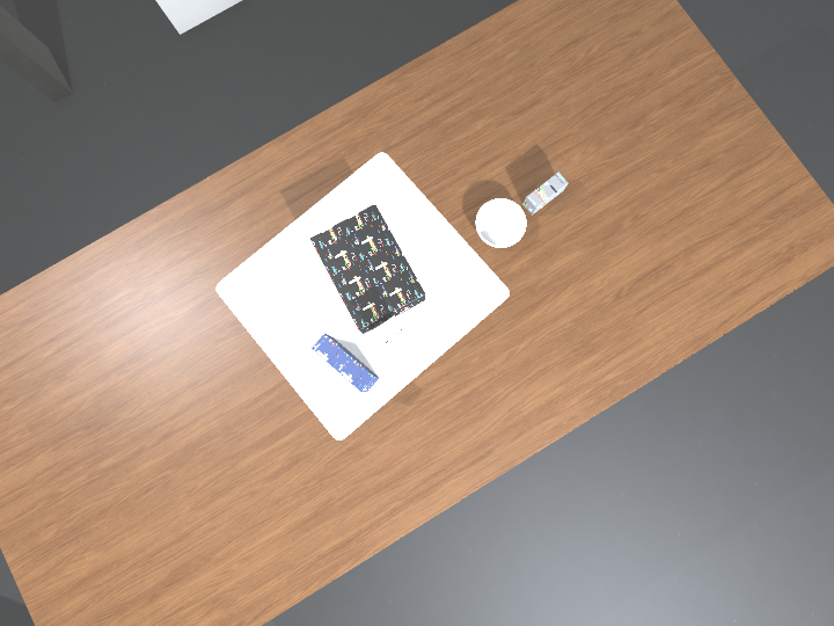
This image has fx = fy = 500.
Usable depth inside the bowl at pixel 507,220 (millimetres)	23 millimetres
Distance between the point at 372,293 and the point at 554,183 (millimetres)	436 millimetres
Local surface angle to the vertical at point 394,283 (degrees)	90 degrees
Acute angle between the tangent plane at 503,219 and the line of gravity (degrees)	90 degrees
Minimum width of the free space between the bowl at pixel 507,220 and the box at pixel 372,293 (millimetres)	160 millimetres
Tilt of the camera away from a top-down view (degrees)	8 degrees
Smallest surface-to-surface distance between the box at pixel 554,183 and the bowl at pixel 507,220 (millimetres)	18 millimetres
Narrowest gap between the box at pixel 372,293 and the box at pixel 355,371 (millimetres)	45 millimetres
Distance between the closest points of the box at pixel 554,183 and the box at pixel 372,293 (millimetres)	280 millimetres
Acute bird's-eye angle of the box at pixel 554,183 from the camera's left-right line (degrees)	38 degrees
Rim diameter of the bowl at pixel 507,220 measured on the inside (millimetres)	98 millimetres
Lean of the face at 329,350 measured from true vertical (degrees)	90 degrees
